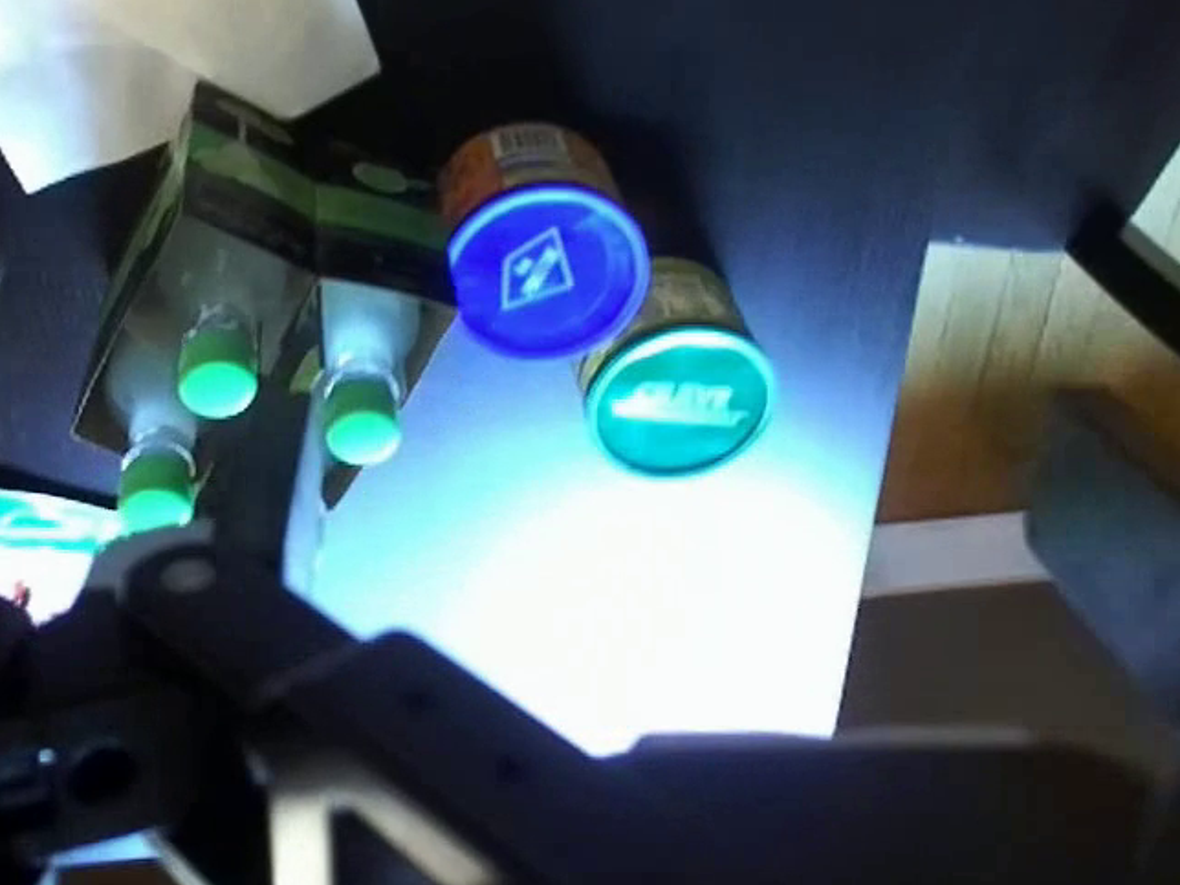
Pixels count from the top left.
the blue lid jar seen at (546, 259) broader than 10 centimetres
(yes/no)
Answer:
no
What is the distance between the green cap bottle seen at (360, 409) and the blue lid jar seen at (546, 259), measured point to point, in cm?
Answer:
12.7
